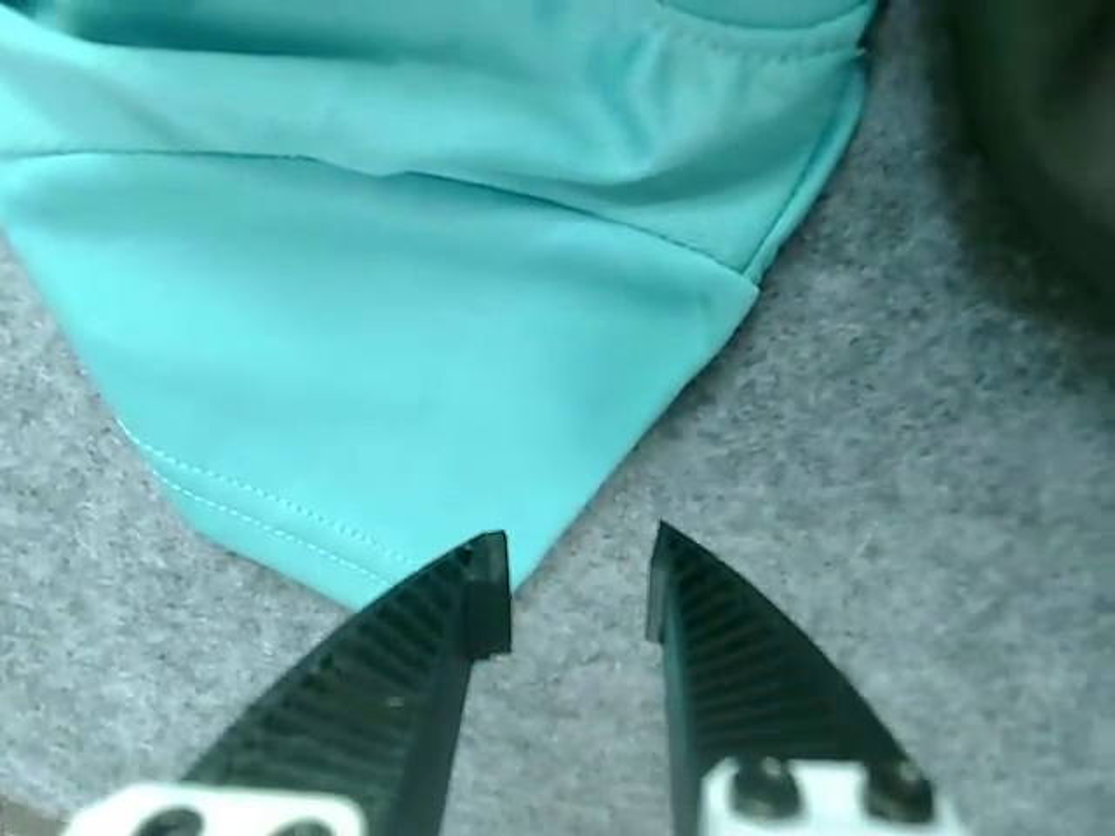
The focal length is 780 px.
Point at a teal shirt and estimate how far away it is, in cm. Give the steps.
Pixel: (403, 262)
Opposite edges: (49, 303), (753, 303)
Apparent size = 753 - 49 = 704 px
Physical size ≈ 12.8 cm
Depth = focal length · physical size / apparent size = 780 · 12.8 / 704 = 14.2 cm
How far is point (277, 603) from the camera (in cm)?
17.8
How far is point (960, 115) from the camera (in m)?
0.134
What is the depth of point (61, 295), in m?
0.144
